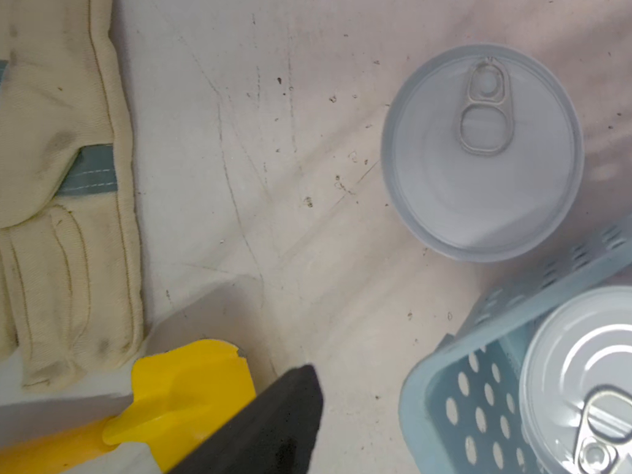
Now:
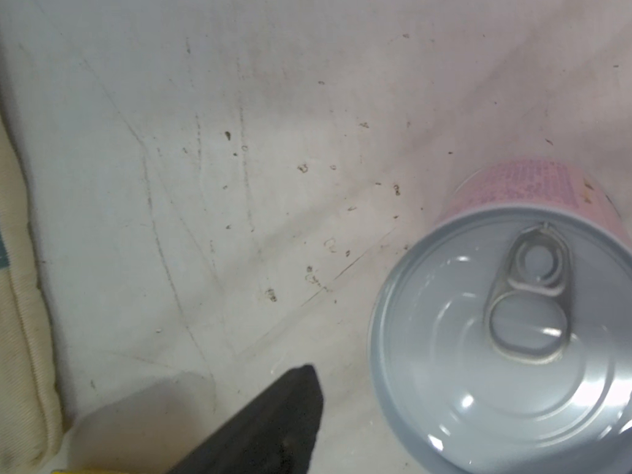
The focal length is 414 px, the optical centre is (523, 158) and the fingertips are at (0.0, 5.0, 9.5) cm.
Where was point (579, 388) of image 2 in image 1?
[521, 174]
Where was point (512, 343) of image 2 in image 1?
[475, 144]
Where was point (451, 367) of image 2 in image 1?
[438, 169]
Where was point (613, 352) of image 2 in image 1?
[543, 145]
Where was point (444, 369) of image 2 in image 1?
[434, 171]
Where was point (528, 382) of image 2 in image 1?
[488, 173]
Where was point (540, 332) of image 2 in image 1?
[493, 134]
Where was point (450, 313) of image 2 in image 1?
[434, 129]
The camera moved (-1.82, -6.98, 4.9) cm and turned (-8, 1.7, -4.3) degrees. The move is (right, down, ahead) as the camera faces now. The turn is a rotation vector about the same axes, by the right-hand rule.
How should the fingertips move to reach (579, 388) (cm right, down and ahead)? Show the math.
Match in image 1: (521, 174)
Lens distortion: small
Corrected for the turn = (521, 174) rotated by (8, -1.7, 4.3) degrees = (510, 115)
Disparity in y = 115 - 388 = -273 px
Pixels from centre = 115 - 158 = -43 px
Depth = (focal length * move down - pixels from centre * move ahead) / disparity = (414 * (-6.98) - (-43) * 4.9) / (-273) = (-2889.72 - (-210.7)) / (-273) = -2679.02 / (-273) = 9.8 cm
Right of the camera: about 1.3 cm
Down from the camera: about 5.1 cm
Offset = (right, down, depth) - fingertips = (1.3, 5.1, 9.8) - (0.0, 5.0, 9.5) = (1.3, 0.1, 0.3) cm
Between the fingers? yes
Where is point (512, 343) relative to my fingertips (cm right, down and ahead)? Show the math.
Match in image 1: (475, 144)
Lens distortion: small
Corrected for the turn = (475, 144) rotated by (8, -1.7, 4.3) degrees = (465, 81)
Disparity in y = 81 - 343 = -262 px
Pixels from centre = 81 - 158 = -77 px
Depth = (focal length * move down - pixels from centre * move ahead) / disparity = (414 * (-6.98) - (-77) * 4.9) / (-262) = (-2889.72 - (-377.3)) / (-262) = -2512.42 / (-262) = 9.6 cm
Right of the camera: about -0.3 cm
Down from the camera: about 4.0 cm
Offset = (right, down, depth) - fingertips = (-0.3, 4.0, 9.6) - (0.0, 5.0, 9.5) = (-0.3, -1.0, 0.1) cm
Between the fingers? maybe
